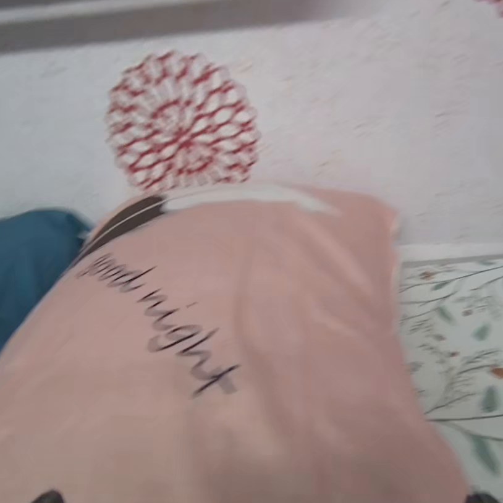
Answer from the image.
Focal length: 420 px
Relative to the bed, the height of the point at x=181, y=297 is one hundred forty-seven millimetres.
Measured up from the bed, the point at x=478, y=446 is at zero millimetres.
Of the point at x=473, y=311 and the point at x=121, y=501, the point at x=121, y=501 is higher.
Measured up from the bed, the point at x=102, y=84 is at two hundred twenty-five millimetres.
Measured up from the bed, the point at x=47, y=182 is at one hundred thirty-two millimetres.
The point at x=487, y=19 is two hundred forty-three millimetres above the bed.
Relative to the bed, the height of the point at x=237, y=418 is one hundred forty-five millimetres.
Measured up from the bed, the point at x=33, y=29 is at two hundred eighty-one millimetres.
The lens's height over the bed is three hundred thirty-two millimetres.
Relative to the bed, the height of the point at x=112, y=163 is one hundred forty-four millimetres.
